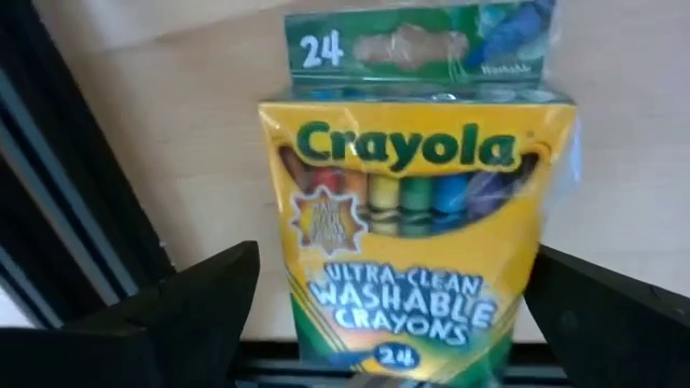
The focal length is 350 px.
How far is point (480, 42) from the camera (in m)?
0.10
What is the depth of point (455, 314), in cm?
10.7
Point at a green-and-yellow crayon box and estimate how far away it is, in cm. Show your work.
Location: (413, 172)
Edges: (281, 236), (539, 236)
Size in the image = 539 - 281 = 258 px
Real size ≈ 7.2 cm
Depth = focal length * real size / size in the image = 350 * 7.2 / 258 = 9.8 cm
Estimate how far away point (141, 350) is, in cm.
5.6
